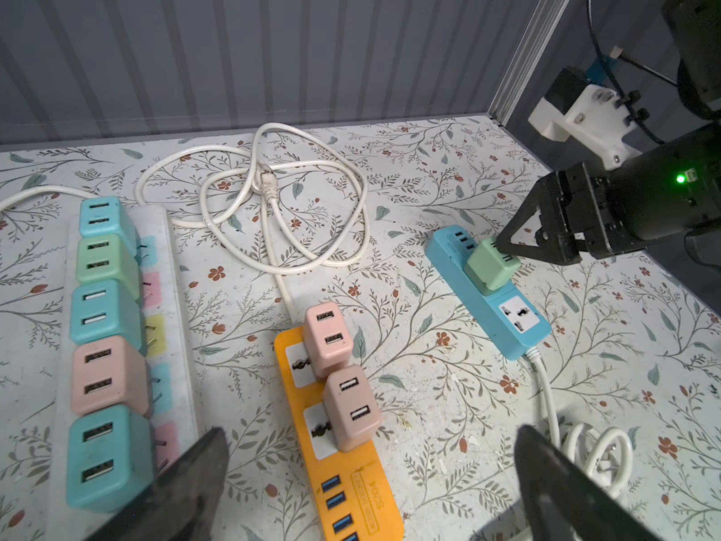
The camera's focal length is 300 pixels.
[request] Figure out whether the mint green plug at (491, 267) lies left or right of the hand.
[reply] right
[request] Figure out whether the bare pink socket at (110, 369) lies left or right of the hand.
[reply] left
[request] Figure out whether the white power strip at (173, 423) lies left or right of the hand.
[reply] left
[request] Compute the x-y correction (tool frame, no approach) needed to point the gripper at the orange power strip at (359, 513). In millimeters, please. Leave out the unit. Count right and up as positive.
[reply] (-7, -133)
[request] What's the forward offset of the bare pink socket at (110, 369) from the fingertips along the tool axis in millimeters? Leave out the unit.
[reply] 71
[request] How far in front of the tool tip does the mint green plug at (491, 267) sit along the gripper's axis, ignoring sideways offset in millimeters? Leave out the unit.
[reply] 212
